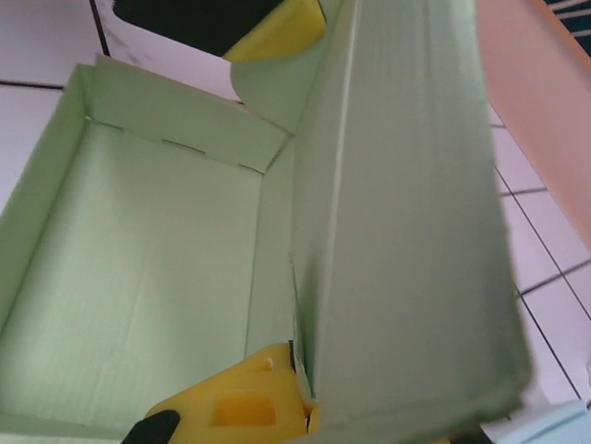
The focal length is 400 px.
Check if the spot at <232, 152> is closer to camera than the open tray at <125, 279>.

No

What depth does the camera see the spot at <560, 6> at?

51.4 cm

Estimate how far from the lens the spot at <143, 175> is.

18.9 cm

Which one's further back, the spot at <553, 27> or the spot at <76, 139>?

The spot at <553, 27>

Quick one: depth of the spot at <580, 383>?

33.9 cm

